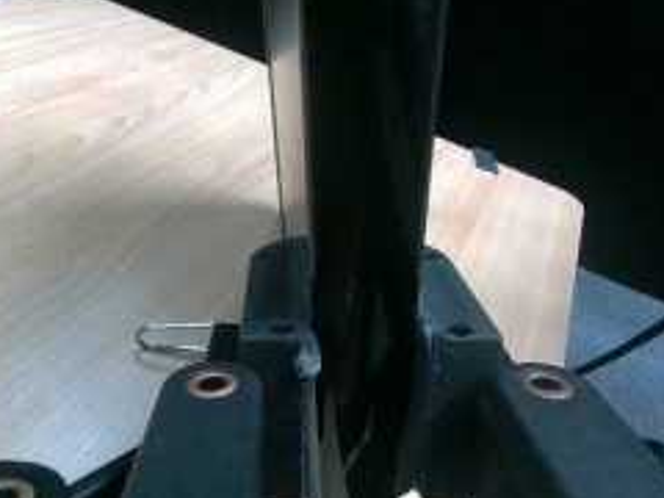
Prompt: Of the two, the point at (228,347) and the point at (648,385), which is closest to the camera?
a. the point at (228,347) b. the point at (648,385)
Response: a.

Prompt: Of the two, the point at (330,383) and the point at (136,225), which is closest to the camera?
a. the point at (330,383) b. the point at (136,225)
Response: a.

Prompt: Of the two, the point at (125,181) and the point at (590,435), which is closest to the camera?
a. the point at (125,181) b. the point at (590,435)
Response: b.

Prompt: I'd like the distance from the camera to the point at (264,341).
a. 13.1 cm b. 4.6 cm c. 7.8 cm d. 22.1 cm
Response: c.

